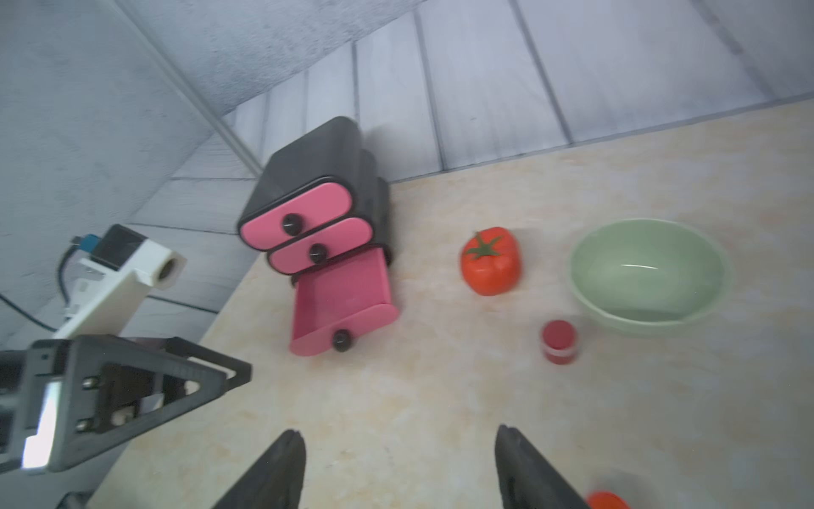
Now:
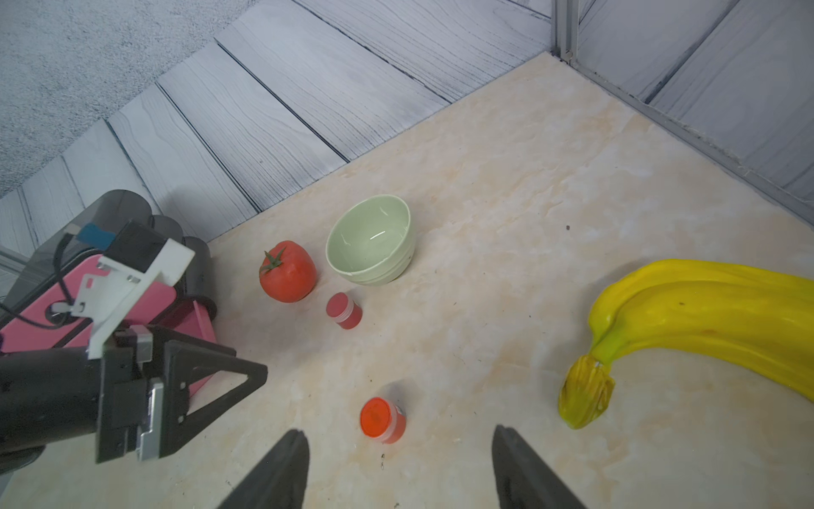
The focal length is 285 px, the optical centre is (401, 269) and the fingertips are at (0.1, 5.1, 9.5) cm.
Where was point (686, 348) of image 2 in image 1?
out of view
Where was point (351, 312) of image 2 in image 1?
[574, 351]
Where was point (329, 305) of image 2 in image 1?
[546, 329]
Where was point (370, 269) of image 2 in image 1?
[641, 324]
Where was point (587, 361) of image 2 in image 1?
out of view
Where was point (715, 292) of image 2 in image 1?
out of view
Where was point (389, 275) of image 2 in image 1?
[645, 333]
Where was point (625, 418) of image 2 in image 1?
out of view
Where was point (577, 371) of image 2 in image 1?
out of view
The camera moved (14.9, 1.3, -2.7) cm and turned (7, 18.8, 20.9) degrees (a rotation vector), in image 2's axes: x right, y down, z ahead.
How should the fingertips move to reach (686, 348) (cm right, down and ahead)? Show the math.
In image 1: out of view, so can't triangulate
Depth by eye ~ 19.8 cm
Right of the camera ~ 19.9 cm
Down from the camera ~ 5.0 cm
From the fingertips = (right, down, depth) - fingertips = (19.9, 5.0, 19.8) - (0.1, 5.1, 9.5) = (19.8, -0.1, 10.3) cm
Is that point where the fingertips would close? no
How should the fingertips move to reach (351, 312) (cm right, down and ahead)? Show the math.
In image 1: (574, 351)
Lens distortion: small
Without the rotation = (574, 351) rotated by (-7, -18.8, -20.9) degrees = (489, 330)
Parallax in x = 489 - 351 = 138 px
Pixels from centre = 489 - 401 = 88 px
Depth = (focal length * move right - pixels from centre * move ahead) / parallax = (285 * 14.9 - 88 * (-2.7)) / 138 = (4246.5 - (-237.6)) / 138 = 4484.1 / 138 = 32.5 cm
Right of the camera ~ -5.7 cm
Down from the camera ~ 4.6 cm
From the fingertips = (right, down, depth) - fingertips = (-5.7, 4.6, 32.5) - (0.1, 5.1, 9.5) = (-5.8, -0.5, 23.0) cm
Is that point where the fingertips would close? no
